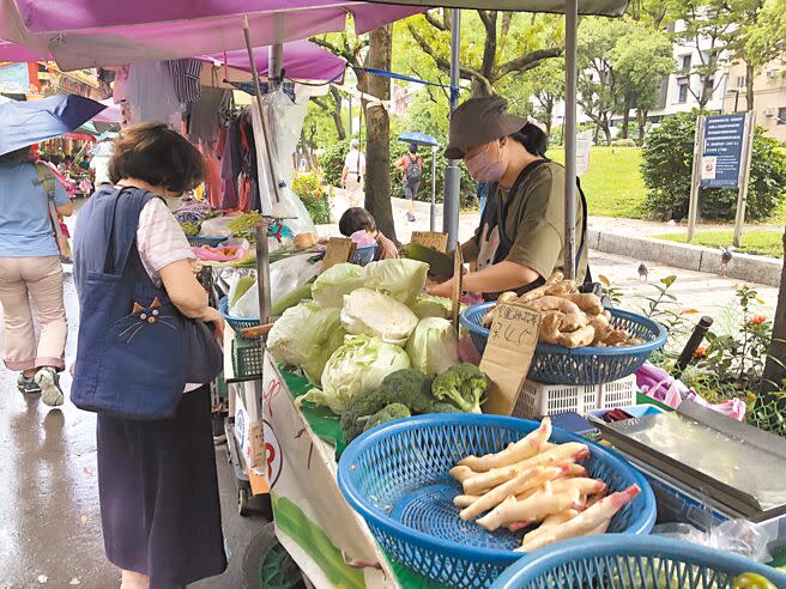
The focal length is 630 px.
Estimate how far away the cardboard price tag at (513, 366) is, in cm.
181.2
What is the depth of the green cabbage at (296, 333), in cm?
246.4
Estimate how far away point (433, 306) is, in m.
2.432
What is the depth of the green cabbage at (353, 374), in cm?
206.4
